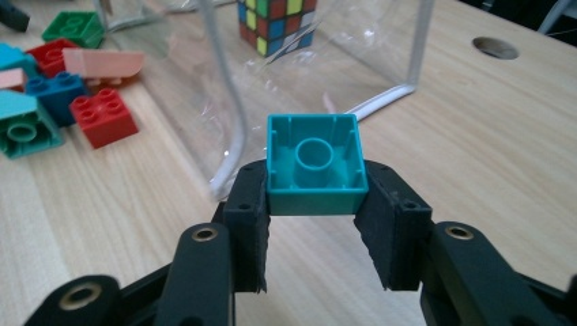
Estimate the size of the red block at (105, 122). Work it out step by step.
Actual span ~ 3.5 cm
Endpoints: (93, 96), (114, 141)
Apparent span = sqrt((114 - 93)**2 + (141 - 96)**2) = 50 px
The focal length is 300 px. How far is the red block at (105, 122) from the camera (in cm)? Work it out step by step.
Depth = focal length * actual span / apparent span = 300 * 3.5 / 50 = 21.0 cm
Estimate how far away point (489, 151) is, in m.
0.22
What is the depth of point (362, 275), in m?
0.16
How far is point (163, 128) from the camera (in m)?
0.22
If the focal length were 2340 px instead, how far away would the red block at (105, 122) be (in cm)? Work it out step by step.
Depth = focal length * actual span / apparent span = 2340 * 3.5 / 50 = 163.8 cm
